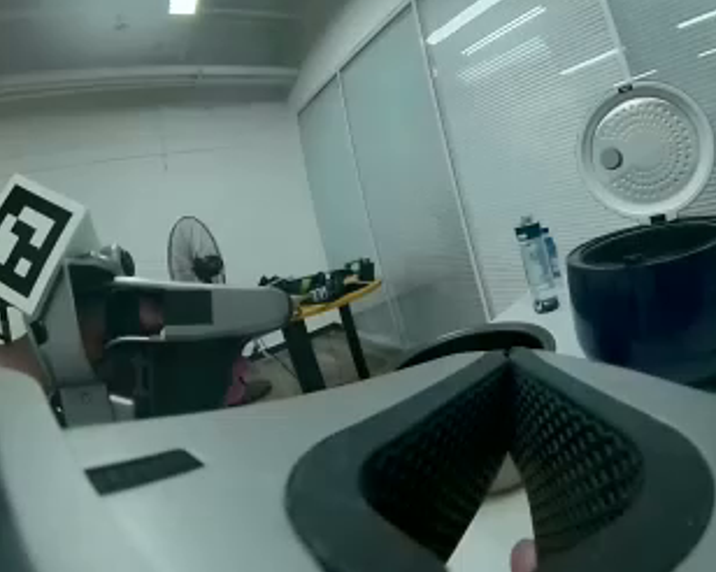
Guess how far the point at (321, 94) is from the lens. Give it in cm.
306.1 cm
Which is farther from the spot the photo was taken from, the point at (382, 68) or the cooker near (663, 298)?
the point at (382, 68)
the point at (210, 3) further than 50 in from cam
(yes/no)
yes
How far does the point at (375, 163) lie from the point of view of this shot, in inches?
100.8 in
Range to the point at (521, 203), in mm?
1529 mm
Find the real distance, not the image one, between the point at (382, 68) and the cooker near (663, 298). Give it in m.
2.393 m
